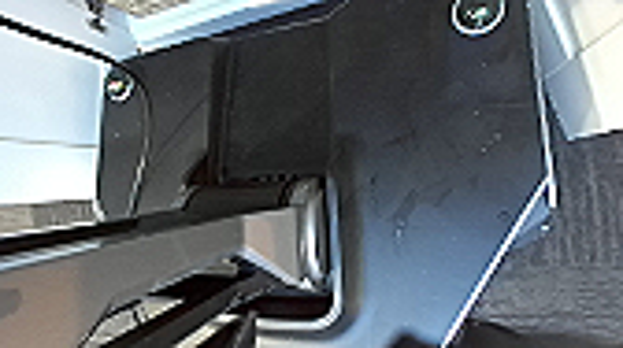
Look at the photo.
1. Quick check: how far is the spot at pixel <194, 98> from the spot at pixel <543, 175>?
Options: 65.6 centimetres | 46.3 centimetres
46.3 centimetres
2. Let me know the depth of the spot at pixel <194, 98>.
Options: 49.8 centimetres | 76.6 centimetres
49.8 centimetres
3. What is the distance between the camera and the spot at pixel <72, 98>?
Options: 135.1 centimetres | 61.6 centimetres | 296.2 centimetres | 649.4 centimetres
61.6 centimetres
4. How far is the spot at pixel <335, 87> away from the spot at pixel <517, 264>?
Options: 11.8 centimetres | 46.5 centimetres | 23.4 centimetres
46.5 centimetres
